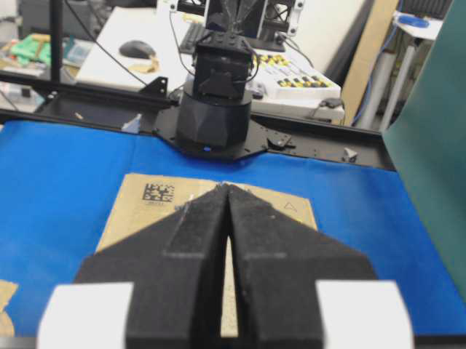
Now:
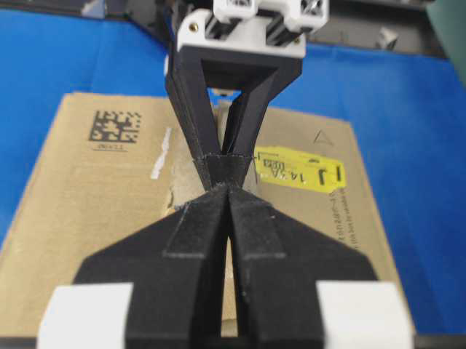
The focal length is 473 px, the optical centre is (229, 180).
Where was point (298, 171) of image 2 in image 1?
hidden
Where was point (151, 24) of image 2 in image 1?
[172, 138]
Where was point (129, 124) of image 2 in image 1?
[167, 192]
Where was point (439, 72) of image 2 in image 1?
[388, 179]
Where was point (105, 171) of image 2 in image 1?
[153, 216]
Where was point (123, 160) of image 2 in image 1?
[164, 211]
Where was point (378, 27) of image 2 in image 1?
[343, 147]
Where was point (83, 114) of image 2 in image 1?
[138, 185]
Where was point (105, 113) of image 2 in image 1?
[152, 185]
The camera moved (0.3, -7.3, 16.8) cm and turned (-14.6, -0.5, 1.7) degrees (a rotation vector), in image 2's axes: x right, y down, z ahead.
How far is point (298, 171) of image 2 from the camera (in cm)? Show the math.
In image 1: hidden, so can't triangulate
Depth by eye ≈ 30.2 cm
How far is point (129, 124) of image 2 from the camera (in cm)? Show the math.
In image 1: (167, 192)
Lens distortion: small
Corrected for the turn = (167, 192) rotated by (14.6, 0.5, -1.7) degrees = (168, 71)
Shift in y = 71 - 124 = -53 px
Pixels from centre = 71 - 180 = -109 px
Depth = (focal length * move down - pixels from centre * move ahead) / shift = (473 * (-7.3) - (-109) * 16.8) / (-53) = (-3452.9 - (-1831.2)) / (-53) = -1621.7 / (-53) = 30.6 cm
